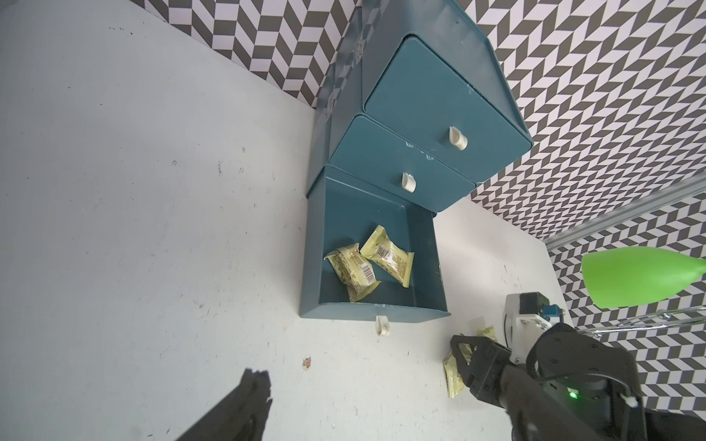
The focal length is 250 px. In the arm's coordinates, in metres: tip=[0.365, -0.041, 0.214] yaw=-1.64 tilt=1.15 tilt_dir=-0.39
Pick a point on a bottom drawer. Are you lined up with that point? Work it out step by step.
Bottom drawer: pixel (349, 205)
Where the gripper would land, going straight down: (250, 391)
Offset right in the picture ≈ 0.091 m
Offset up in the picture ≈ 0.242 m
Picture right, in the arm's axes = (cos(yaw), sin(yaw)) = (cos(-1.64), sin(-1.64)) = (-0.069, -0.998)
Picture up, in the arm's axes = (-sin(yaw), cos(yaw)) = (0.998, -0.069)
Move = offset right × picture right + offset up × picture up = 0.091 × (-0.069, -0.998) + 0.242 × (0.998, -0.069) = (0.235, -0.108) m
New position = tip + move = (0.365, -0.041) + (0.235, -0.108) = (0.600, -0.149) m
Length of the move = √(0.235² + (-0.108)²) = 0.259 m
Lined up (within 0.02 m)? 0.259 ≥ 0.02, so no
